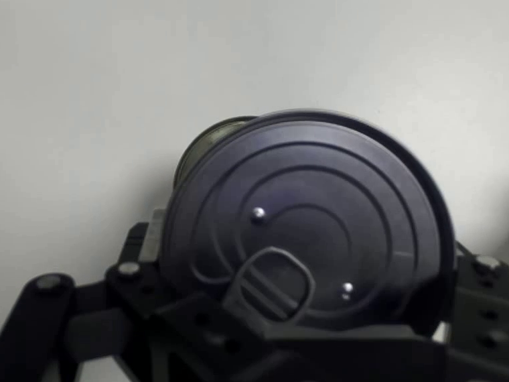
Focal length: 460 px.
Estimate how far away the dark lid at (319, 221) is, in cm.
13.3
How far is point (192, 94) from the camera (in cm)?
33.9
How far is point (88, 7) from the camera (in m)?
0.353
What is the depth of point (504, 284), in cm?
11.4
